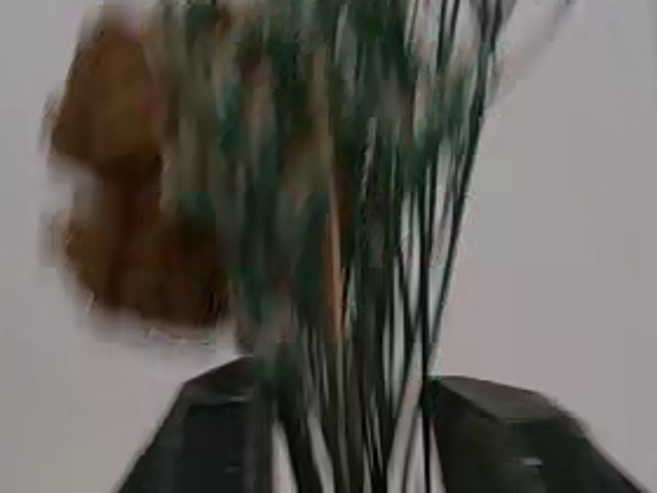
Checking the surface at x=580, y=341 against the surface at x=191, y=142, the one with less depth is the surface at x=191, y=142.
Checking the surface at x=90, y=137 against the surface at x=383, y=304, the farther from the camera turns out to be the surface at x=90, y=137.
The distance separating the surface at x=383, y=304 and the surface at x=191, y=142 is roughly 0.028 m.
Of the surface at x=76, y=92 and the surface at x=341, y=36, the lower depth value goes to the surface at x=341, y=36.
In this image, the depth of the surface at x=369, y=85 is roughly 0.094 m.
